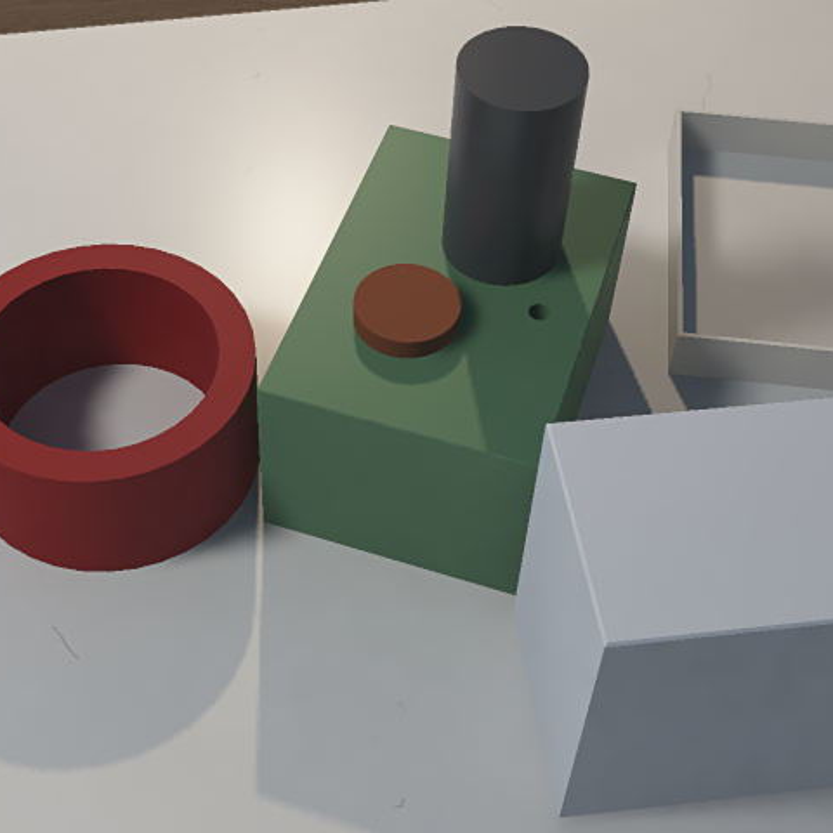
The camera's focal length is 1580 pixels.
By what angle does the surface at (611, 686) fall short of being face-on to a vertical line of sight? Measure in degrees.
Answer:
Approx. 90 degrees
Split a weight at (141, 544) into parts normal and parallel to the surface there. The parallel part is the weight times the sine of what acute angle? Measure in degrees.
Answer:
Approx. 90 degrees
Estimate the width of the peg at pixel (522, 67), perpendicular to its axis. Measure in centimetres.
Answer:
Approx. 3.8 cm
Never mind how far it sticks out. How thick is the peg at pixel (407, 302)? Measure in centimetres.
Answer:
Approx. 3.2 cm
